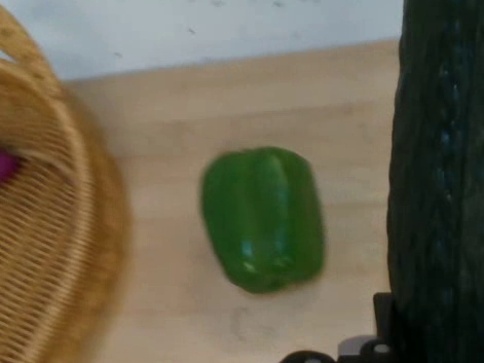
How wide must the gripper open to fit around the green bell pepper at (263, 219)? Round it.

7 cm

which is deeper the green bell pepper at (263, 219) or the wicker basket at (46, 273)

the wicker basket

